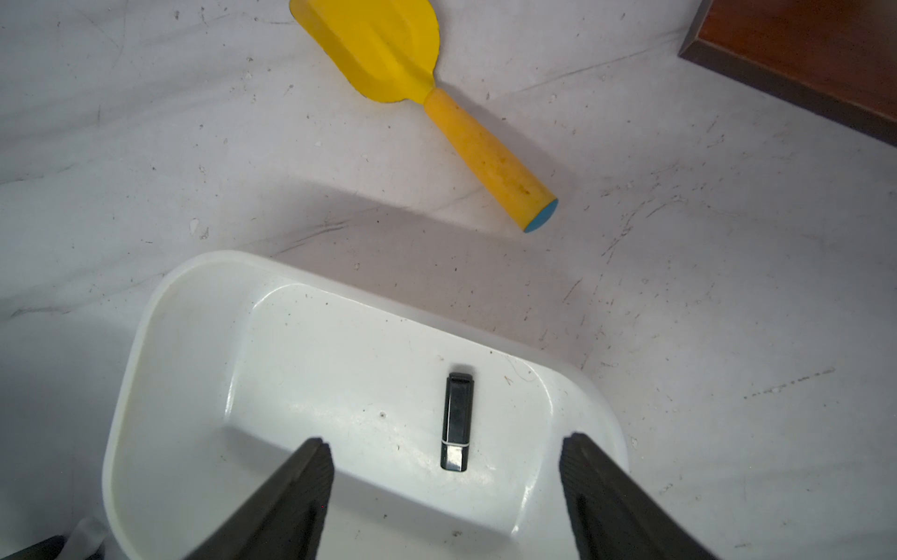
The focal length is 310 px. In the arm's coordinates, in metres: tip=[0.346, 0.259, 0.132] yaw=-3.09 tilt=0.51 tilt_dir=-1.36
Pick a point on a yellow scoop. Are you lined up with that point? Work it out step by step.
Yellow scoop: at (378, 38)
Going straight down, the gripper lands at: (460, 364)
Offset right in the picture ≈ -0.053 m
Offset up in the picture ≈ 0.199 m
Picture right, in the arm's axes = (cos(yaw), sin(yaw)) = (cos(-3.09), sin(-3.09)) = (-0.999, -0.052)
Picture up, in the arm's axes = (-sin(yaw), cos(yaw)) = (0.052, -0.999)
Move = offset right × picture right + offset up × picture up = -0.053 × (-0.999, -0.052) + 0.199 × (0.052, -0.999) = (0.063, -0.196) m
Goal = tip + move = (0.346, 0.259) + (0.063, -0.196) = (0.409, 0.063) m
Distance to move = √(0.063² + (-0.196)²) = 0.206 m
Lined up (within 0.02 m)? 0.206 ≥ 0.02, so no
